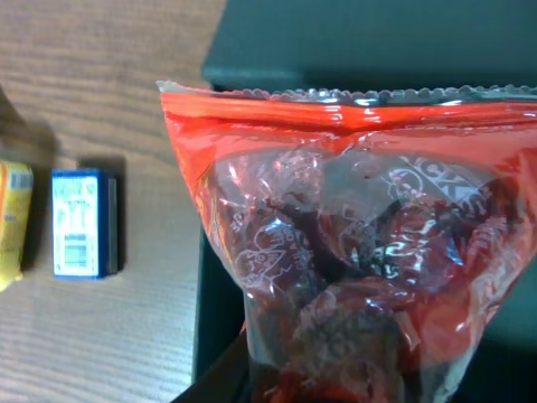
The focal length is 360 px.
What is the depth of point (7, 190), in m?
0.25
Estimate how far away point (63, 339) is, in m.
0.28
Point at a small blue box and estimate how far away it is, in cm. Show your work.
Position in the image: (82, 186)
Endpoints: (83, 169), (86, 278)
Size in the image = √((86 − 83)² + (278 − 169)²) = 109 px
True size ≈ 7.5 cm
Distance from the camera = focal length × true size / size in the image = 360 × 7.5 / 109 = 24.8 cm
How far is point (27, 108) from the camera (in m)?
0.28
